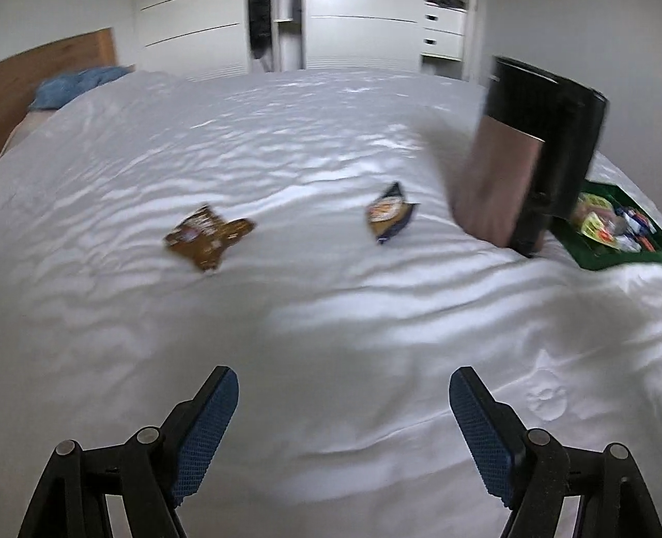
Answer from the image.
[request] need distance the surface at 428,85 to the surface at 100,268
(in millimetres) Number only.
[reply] 1177
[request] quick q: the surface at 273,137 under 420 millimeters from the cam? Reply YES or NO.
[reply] NO
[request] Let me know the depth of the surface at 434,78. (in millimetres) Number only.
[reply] 1172
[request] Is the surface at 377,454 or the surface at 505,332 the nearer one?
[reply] surface at 377,454
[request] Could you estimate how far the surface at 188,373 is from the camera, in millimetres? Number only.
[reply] 228
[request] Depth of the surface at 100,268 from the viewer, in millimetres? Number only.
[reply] 317
